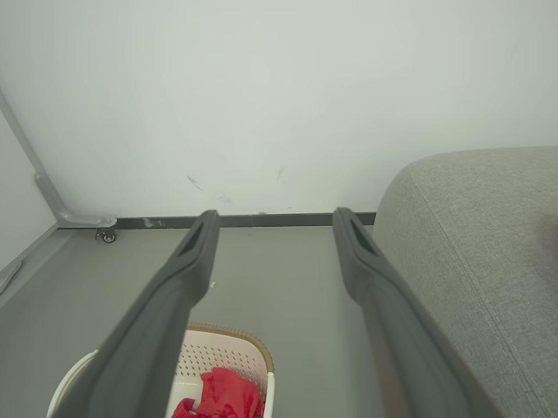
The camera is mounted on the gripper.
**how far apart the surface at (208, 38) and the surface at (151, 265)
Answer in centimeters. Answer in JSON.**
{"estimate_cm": 60.4}

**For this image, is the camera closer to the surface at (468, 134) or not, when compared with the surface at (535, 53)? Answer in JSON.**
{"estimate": false}

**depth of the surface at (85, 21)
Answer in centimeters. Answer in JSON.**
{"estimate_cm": 59.6}

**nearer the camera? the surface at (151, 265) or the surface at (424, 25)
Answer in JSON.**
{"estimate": "surface at (424, 25)"}

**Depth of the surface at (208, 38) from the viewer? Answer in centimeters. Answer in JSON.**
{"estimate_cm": 60.0}

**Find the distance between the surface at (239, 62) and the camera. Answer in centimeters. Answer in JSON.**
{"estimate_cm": 62.4}

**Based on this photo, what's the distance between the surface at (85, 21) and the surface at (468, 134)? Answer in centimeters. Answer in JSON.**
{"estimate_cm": 89.8}

